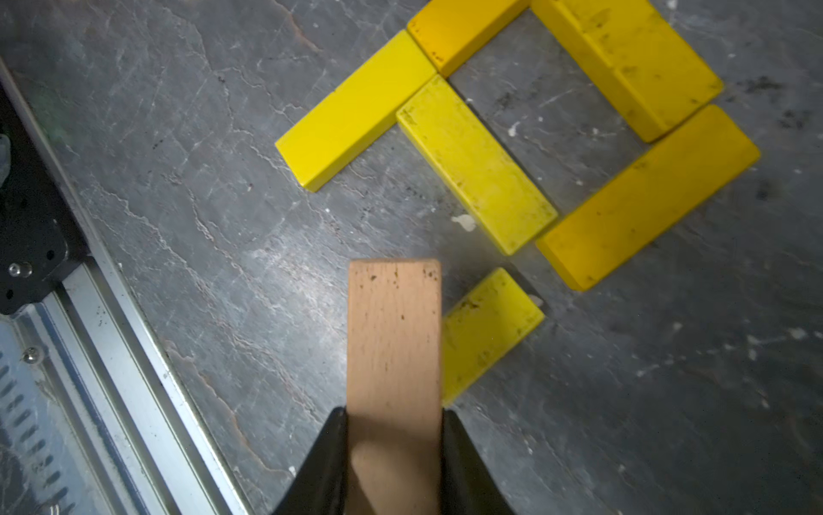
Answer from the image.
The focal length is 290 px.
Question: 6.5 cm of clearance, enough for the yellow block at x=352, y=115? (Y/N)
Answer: Y

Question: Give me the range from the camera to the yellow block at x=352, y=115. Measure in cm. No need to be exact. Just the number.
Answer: 15

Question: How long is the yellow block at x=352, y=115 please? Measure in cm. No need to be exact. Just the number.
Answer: 9

